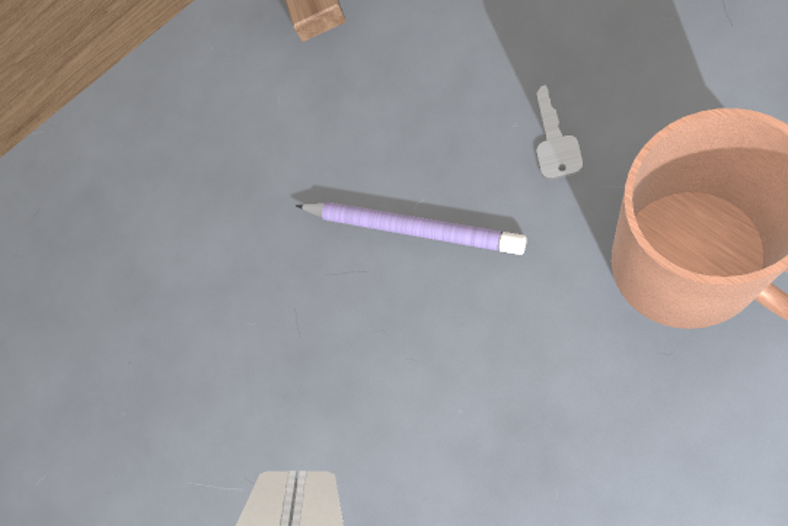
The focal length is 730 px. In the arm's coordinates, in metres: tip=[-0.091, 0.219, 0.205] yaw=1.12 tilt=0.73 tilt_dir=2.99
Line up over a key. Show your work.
Key: pixel (555, 144)
Spot straight below the gripper: (450, 479)
Gap right in the picture: about 0.059 m
Gap up in the picture: about 0.173 m
Picture right, in the arm's axes = (cos(yaw), sin(yaw)) = (cos(1.12), sin(1.12)) = (0.436, 0.900)
Picture up, in the arm's axes = (-sin(yaw), cos(yaw)) = (-0.900, 0.436)
Move = gap right * picture right + gap up * picture up = 0.059 * (0.436, 0.900) + 0.173 * (-0.900, 0.436) = (-0.130, 0.129) m
Goal = tip + move = (-0.091, 0.219) + (-0.130, 0.129) = (-0.221, 0.348) m
Length of the move = sqrt((-0.130)^2 + 0.129^2) = 0.183 m
Already lined up (within 0.02 m)? 0.183 >= 0.02, so no
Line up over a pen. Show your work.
Pen: pixel (420, 226)
Spot straight below the gripper: (450, 479)
Gap right in the picture: about -0.013 m
Gap up in the picture: about 0.132 m
Picture right, in the arm's axes = (cos(yaw), sin(yaw)) = (cos(1.12), sin(1.12)) = (0.436, 0.900)
Picture up, in the arm's axes = (-sin(yaw), cos(yaw)) = (-0.900, 0.436)
Move = gap right * picture right + gap up * picture up = -0.013 * (0.436, 0.900) + 0.132 * (-0.900, 0.436) = (-0.124, 0.046) m
Goal = tip + move = (-0.091, 0.219) + (-0.124, 0.046) = (-0.215, 0.265) m
Length of the move = sqrt((-0.124)^2 + 0.046^2) = 0.132 m
Already lined up (within 0.02 m)? 0.132 >= 0.02, so no
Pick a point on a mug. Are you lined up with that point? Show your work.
Mug: pixel (720, 220)
Spot straight below the gripper: (450, 479)
Gap right in the picture: about 0.134 m
Gap up in the picture: about 0.124 m
Picture right, in the arm's axes = (cos(yaw), sin(yaw)) = (cos(1.12), sin(1.12)) = (0.436, 0.900)
Picture up, in the arm's axes = (-sin(yaw), cos(yaw)) = (-0.900, 0.436)
Move = gap right * picture right + gap up * picture up = 0.134 * (0.436, 0.900) + 0.124 * (-0.900, 0.436) = (-0.053, 0.175) m
Goal = tip + move = (-0.091, 0.219) + (-0.053, 0.175) = (-0.144, 0.394) m
Length of the move = sqrt((-0.053)^2 + 0.175^2) = 0.183 m
Lined up (within 0.02 m)? 0.183 >= 0.02, so no
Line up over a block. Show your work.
Block: pixel (313, 13)
Spot straight below the gripper: (450, 479)
Gap right in the picture: about -0.072 m
Gap up in the picture: about 0.263 m
Picture right, in the arm's axes = (cos(yaw), sin(yaw)) = (cos(1.12), sin(1.12)) = (0.436, 0.900)
Picture up, in the arm's axes = (-sin(yaw), cos(yaw)) = (-0.900, 0.436)
Move = gap right * picture right + gap up * picture up = -0.072 * (0.436, 0.900) + 0.263 * (-0.900, 0.436) = (-0.268, 0.050) m
Goal = tip + move = (-0.091, 0.219) + (-0.268, 0.050) = (-0.359, 0.269) m
Length of the move = sqrt((-0.268)^2 + 0.050^2) = 0.273 m
Already lined up (within 0.02 m)? 0.273 >= 0.02, so no
